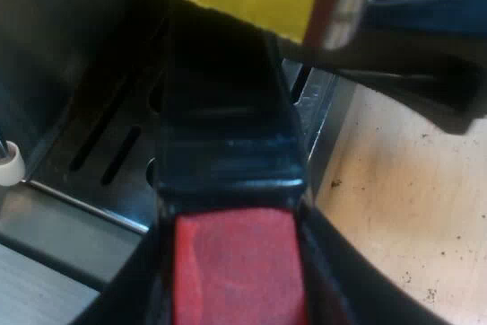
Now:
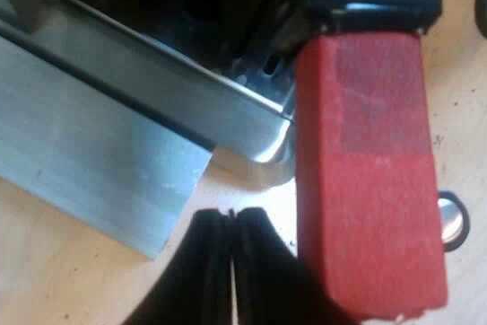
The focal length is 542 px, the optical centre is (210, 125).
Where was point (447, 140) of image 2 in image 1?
[440, 293]
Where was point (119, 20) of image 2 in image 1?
[83, 199]
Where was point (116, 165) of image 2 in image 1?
out of view
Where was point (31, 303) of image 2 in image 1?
out of view
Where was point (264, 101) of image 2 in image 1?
hidden
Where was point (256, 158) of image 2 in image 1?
out of view
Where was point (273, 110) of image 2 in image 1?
hidden
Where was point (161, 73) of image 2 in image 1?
[125, 248]
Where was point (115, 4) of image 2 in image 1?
[78, 185]
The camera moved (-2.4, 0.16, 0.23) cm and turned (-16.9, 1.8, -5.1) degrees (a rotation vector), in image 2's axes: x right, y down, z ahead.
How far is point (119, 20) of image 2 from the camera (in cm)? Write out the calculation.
Same point in image 1: (83, 199)
Lens distortion: small
Without the rotation = (83, 199) rotated by (16.9, -1.8, 5.1) degrees = (65, 25)
Disparity in x = 65 - 119 = -54 px
Pixels from centre = 65 - 210 = -145 px
Depth = (focal length * move right - pixels from centre * move ahead) / disparity = (542 * (-2.4) - (-145) * 0.23) / (-54) = (-1300.8 - (-33.35)) / (-54) = -1267.45 / (-54) = 23.5 cm
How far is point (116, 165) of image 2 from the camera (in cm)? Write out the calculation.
Same point in image 1: out of view, so can't triangulate
Depth by eye ≈ 22.7 cm
